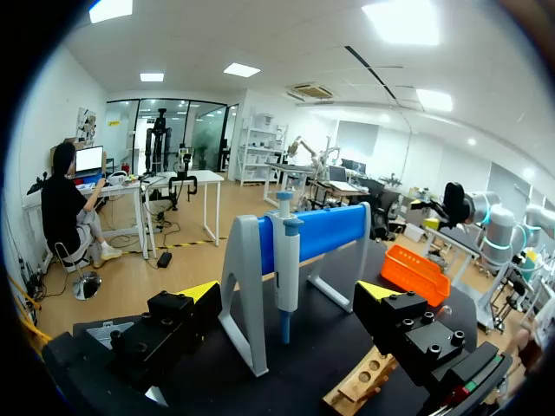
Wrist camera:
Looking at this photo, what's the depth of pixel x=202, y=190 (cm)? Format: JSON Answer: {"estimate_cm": 363.0}
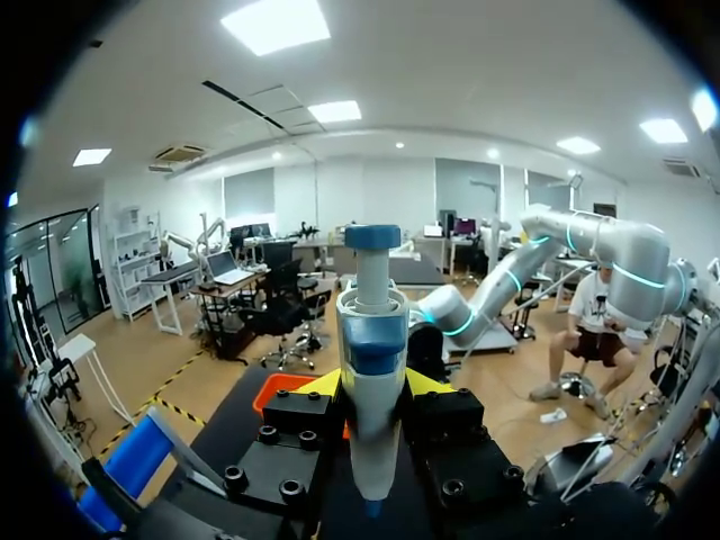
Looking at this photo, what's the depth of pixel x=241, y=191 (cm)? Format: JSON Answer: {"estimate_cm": 496.4}
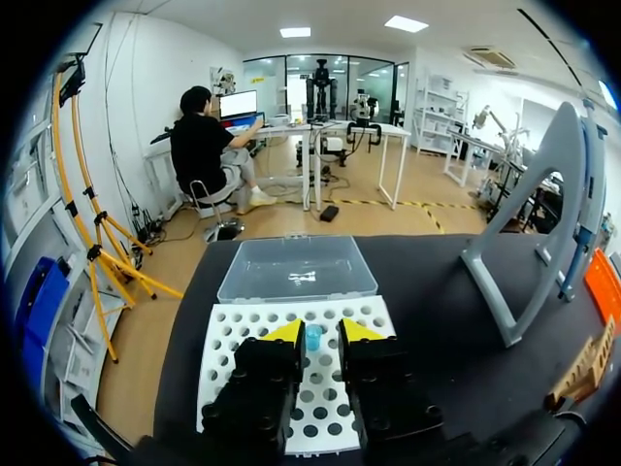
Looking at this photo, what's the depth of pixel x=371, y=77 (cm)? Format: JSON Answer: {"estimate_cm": 396.6}
